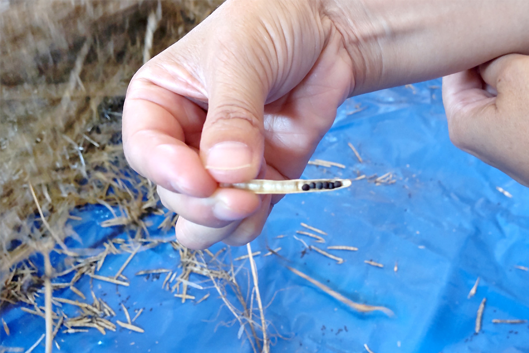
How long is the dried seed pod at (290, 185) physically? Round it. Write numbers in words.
Five centimetres
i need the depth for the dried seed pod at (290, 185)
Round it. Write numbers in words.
Seventeen centimetres
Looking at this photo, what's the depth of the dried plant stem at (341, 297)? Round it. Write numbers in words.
Thirty-two centimetres
